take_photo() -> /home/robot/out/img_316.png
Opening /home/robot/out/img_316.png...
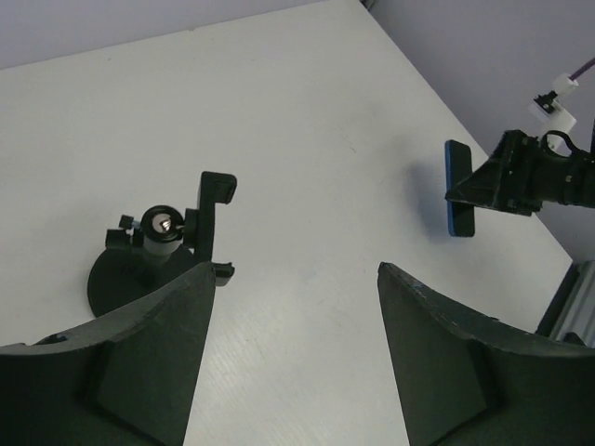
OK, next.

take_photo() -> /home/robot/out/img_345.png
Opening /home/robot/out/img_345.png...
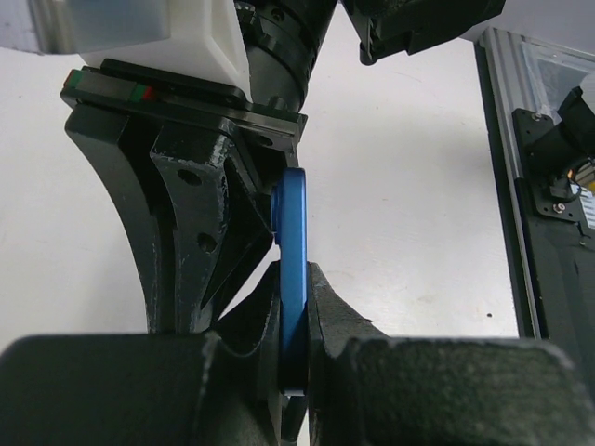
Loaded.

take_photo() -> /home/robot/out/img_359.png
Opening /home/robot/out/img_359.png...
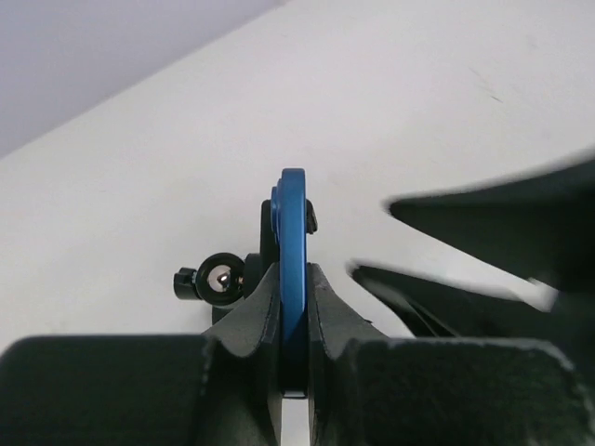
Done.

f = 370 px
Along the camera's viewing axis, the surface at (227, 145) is 0.410 metres out.
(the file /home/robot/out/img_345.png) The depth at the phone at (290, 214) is 0.110 metres.
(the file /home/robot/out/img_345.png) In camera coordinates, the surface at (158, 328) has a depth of 0.169 metres.
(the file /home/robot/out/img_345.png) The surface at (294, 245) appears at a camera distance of 0.107 metres.
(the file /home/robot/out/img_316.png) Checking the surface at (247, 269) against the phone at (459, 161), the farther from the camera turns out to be the phone at (459, 161).
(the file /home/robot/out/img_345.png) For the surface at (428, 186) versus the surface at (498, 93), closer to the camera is the surface at (428, 186).
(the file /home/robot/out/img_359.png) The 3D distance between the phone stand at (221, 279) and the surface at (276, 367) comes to 0.154 metres.
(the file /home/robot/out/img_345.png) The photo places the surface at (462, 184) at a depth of 0.508 metres.
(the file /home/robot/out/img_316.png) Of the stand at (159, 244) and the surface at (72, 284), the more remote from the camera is the surface at (72, 284).
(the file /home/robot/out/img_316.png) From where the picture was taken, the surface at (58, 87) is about 0.424 metres away.
